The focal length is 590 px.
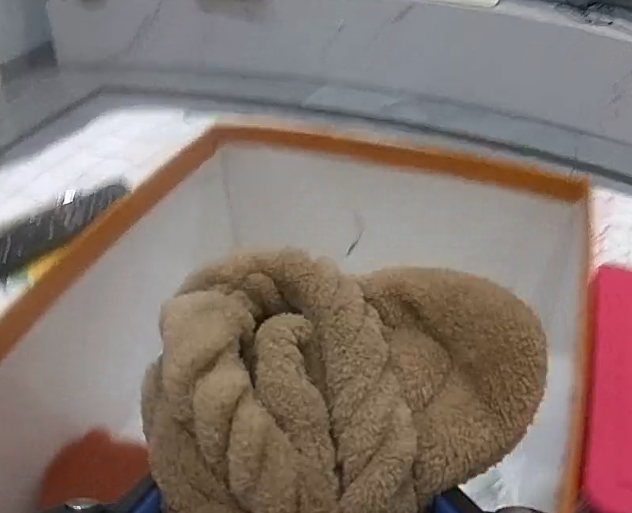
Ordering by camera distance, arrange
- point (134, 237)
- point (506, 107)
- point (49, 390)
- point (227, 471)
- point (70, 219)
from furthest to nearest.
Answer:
1. point (506, 107)
2. point (70, 219)
3. point (134, 237)
4. point (49, 390)
5. point (227, 471)

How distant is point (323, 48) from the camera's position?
1730 millimetres

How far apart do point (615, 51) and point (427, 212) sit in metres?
1.355

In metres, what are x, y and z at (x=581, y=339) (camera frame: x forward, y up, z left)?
(0.189, -0.026, -0.091)

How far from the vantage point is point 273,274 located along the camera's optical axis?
0.428 feet

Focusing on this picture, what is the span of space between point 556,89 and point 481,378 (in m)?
1.577

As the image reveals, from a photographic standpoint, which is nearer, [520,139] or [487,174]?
[487,174]

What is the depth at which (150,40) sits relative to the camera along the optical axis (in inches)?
78.18

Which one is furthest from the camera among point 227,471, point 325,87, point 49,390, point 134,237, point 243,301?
point 325,87

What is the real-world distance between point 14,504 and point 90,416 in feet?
0.202

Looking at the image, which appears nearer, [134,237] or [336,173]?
[134,237]

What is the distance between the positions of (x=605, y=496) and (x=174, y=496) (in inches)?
4.44

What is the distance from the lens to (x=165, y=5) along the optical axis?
1874 mm

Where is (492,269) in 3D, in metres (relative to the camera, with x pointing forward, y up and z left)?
(0.320, -0.005, -0.097)

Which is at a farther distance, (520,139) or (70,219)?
(520,139)

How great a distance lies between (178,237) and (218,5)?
1.690 m

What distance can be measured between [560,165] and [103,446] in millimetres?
1354

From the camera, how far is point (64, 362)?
251 mm

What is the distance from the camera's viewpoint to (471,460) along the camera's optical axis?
0.365ft

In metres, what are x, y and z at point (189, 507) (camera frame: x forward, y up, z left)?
(0.104, -0.047, 0.024)

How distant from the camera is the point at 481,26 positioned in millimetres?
1487

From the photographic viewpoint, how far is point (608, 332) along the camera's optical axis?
0.189 meters

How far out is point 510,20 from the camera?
4.710 ft
